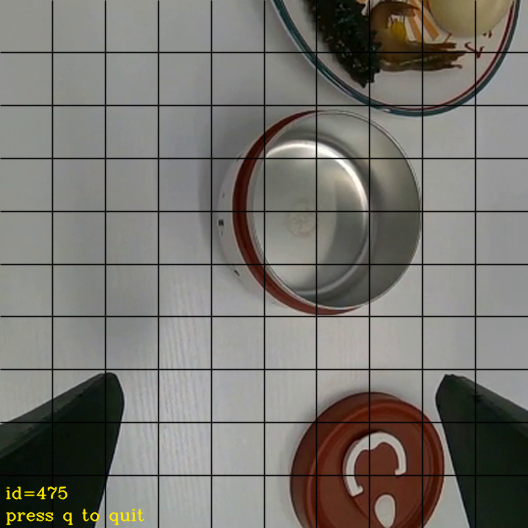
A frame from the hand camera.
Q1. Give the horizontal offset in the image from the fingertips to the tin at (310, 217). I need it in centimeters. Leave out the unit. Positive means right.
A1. 1.3

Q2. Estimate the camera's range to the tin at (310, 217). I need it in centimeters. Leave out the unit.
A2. 35.0

